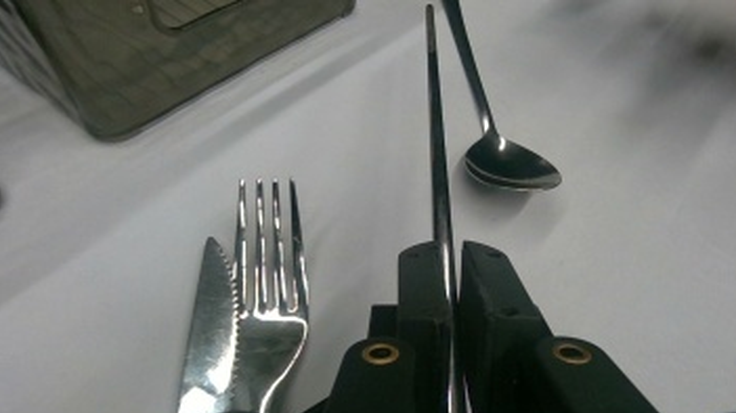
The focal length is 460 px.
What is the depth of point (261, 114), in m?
0.195
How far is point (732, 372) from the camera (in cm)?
16.2
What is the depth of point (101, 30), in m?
0.145
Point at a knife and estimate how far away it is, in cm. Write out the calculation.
Position in the image: (204, 401)
Edges: (187, 342), (233, 349)
Span in pixels = √((233 − 187)² + (349 − 342)²) = 47 px
Real span ≈ 1.4 cm
Distance from the camera = focal length × real span / span in pixels = 460 × 1.4 / 47 = 13.7 cm
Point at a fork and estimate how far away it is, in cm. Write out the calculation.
Position in the image: (271, 309)
Edges: (237, 300), (307, 300)
Span in pixels = 307 − 237 = 70 px
Real span ≈ 2.2 cm
Distance from the camera = focal length × real span / span in pixels = 460 × 2.2 / 70 = 14.5 cm
